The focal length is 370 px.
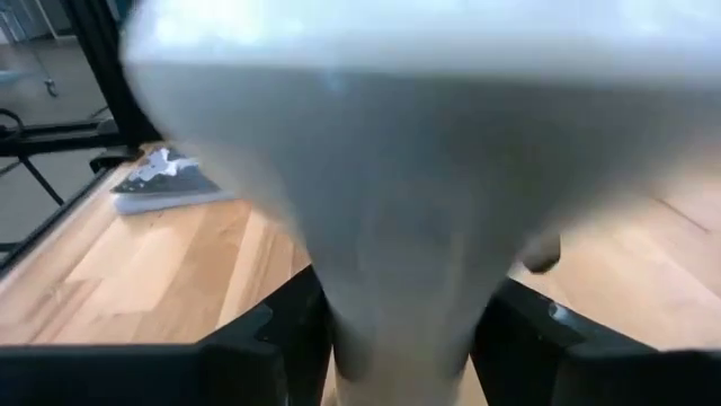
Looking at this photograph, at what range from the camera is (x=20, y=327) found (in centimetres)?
23.7

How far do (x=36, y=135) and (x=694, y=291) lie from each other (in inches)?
28.77

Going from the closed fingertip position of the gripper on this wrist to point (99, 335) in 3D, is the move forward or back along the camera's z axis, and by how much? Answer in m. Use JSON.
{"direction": "forward", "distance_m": 0.118}

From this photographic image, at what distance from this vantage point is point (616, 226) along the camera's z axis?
0.920 feet

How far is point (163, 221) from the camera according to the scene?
331 mm

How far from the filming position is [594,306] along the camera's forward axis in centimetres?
22.0

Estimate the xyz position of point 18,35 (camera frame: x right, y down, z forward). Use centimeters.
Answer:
(-362.4, -180.1, 382.6)

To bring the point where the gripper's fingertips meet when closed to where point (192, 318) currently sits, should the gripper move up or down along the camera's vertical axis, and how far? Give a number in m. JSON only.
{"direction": "down", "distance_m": 0.054}

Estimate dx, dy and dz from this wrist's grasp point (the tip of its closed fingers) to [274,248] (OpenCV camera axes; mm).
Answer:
(-79, 15, 178)

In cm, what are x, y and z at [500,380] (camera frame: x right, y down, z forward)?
(3.0, 3.8, 7.8)

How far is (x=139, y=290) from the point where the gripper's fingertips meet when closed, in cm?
22.9

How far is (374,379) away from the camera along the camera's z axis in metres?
0.085

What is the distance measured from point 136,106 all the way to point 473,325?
507 millimetres

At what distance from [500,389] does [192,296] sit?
22.8 centimetres

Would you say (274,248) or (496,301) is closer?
(496,301)

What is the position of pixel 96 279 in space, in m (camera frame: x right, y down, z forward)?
(-0.200, 0.055, 0.271)

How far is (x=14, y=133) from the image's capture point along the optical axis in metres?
0.503

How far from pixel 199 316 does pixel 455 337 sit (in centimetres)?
20.4

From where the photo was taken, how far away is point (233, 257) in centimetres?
28.1

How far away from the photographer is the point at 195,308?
0.240 metres

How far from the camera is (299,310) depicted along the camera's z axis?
7.0cm

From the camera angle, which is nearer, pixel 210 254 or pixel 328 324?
pixel 328 324

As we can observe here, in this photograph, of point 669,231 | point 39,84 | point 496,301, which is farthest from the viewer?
point 39,84

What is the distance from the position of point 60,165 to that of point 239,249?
39.2cm

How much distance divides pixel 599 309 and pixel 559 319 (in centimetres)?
18.8

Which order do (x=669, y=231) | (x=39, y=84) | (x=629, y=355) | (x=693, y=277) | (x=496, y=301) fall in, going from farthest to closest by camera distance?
1. (x=39, y=84)
2. (x=669, y=231)
3. (x=693, y=277)
4. (x=496, y=301)
5. (x=629, y=355)

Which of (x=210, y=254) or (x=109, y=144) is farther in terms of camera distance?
(x=109, y=144)
